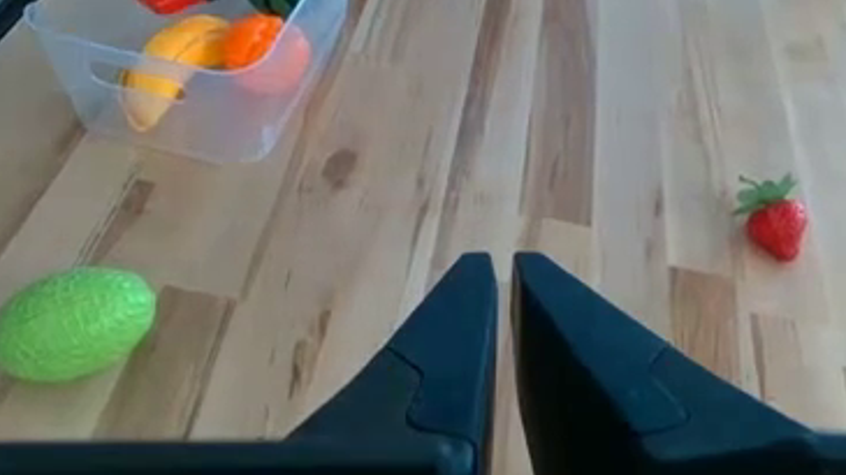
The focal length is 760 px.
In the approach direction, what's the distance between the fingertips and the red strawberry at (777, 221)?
294 mm
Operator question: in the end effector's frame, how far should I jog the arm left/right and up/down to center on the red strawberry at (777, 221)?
right by 187 mm; down by 130 mm
